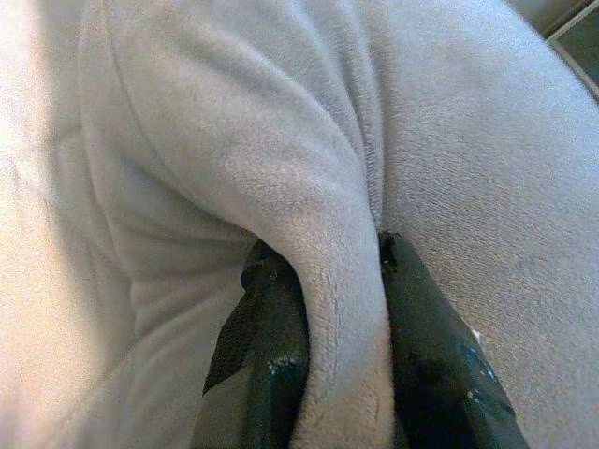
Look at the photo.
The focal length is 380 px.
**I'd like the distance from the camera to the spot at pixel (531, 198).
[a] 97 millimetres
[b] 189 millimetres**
a

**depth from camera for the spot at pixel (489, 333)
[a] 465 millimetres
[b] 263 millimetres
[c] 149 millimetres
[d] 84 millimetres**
d

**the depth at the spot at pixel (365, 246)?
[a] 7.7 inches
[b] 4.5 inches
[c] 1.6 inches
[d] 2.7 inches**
d

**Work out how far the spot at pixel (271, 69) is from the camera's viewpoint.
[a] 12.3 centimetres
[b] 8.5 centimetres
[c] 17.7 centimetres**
b

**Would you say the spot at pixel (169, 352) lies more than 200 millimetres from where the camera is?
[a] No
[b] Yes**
a

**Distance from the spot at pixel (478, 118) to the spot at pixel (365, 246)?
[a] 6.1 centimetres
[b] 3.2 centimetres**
a

